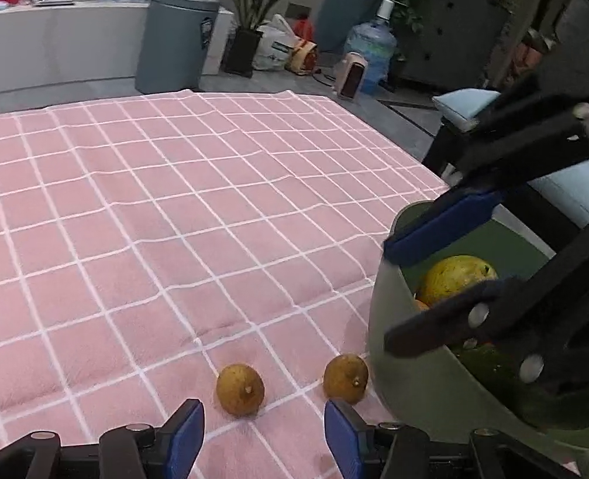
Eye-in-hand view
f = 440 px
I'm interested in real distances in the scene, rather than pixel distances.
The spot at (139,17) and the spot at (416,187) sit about 139.4 cm from each other.
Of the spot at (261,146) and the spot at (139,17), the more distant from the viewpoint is the spot at (139,17).
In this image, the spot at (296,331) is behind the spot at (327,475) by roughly 7.0 cm.
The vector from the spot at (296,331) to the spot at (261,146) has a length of 24.6 cm.
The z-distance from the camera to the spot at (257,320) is 26.0 cm.
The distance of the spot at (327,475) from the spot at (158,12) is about 152.2 cm.
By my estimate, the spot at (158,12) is 131.3 cm from the camera.
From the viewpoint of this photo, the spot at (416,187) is 50.6 cm away.
